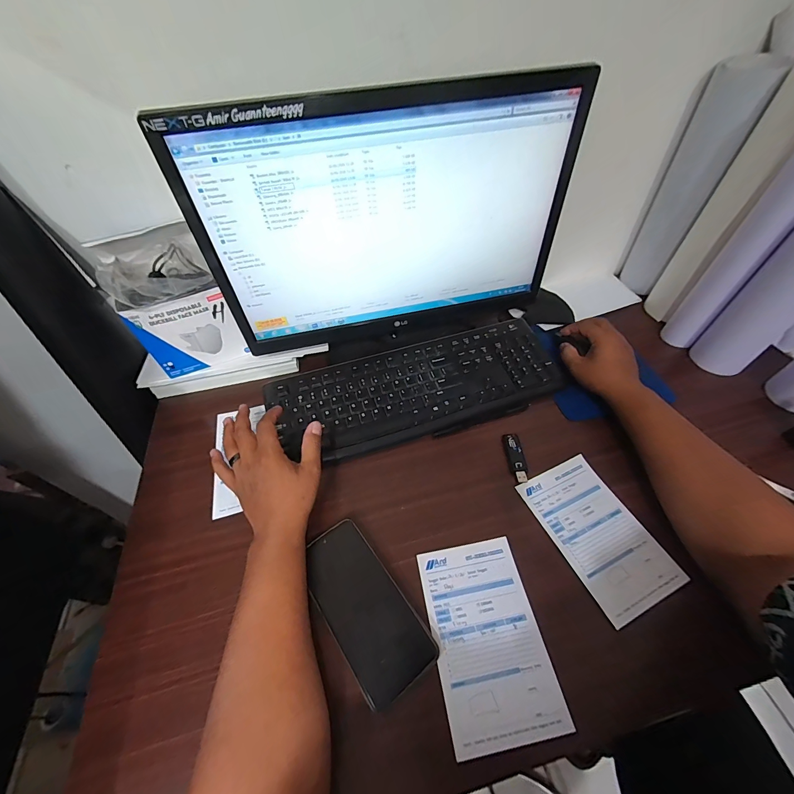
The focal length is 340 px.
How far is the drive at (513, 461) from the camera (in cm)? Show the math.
Opposite edges: (508, 434), (523, 483)
Real span across the line of sight: about 6.8 cm
Span in pixels = sqrt((523 - 508)^2 + (483 - 434)^2) = 51 px
Depth = focal length * real span / span in pixels = 340 * 6.8 / 51 = 45.3 cm
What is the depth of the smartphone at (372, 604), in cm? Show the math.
Opposite edges: (325, 531), (409, 686)
Real span across the line of sight: about 18.4 cm
Span in pixels = sqrt((409 - 325)^2 + (686 - 531)^2) = 176 px
Depth = focal length * real span / span in pixels = 340 * 18.4 / 176 = 35.5 cm
